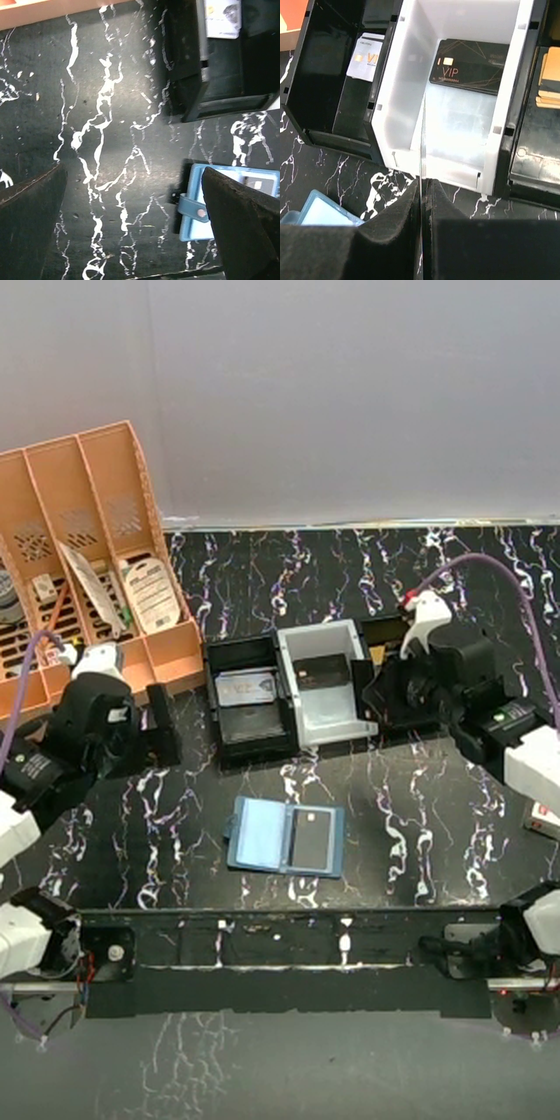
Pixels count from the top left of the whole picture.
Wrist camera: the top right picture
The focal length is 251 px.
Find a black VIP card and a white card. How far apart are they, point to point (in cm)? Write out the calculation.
Black VIP card: at (469, 63), depth ≈ 28.5 cm
White card: at (364, 60), depth ≈ 33.0 cm
Gap in the image plane ≈ 13.7 cm
Depth gap = 33.0 − 28.5 = 4.5 cm
Total distance = √(gap in the image plane² + depth gap²) = √(13.7² + 4.5²) = 14.4 cm
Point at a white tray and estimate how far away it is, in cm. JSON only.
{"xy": [398, 95], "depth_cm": 25.4}
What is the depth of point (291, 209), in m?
0.353
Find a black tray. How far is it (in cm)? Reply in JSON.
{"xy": [310, 108], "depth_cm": 30.2}
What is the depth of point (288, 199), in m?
0.357
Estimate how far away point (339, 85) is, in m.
0.338
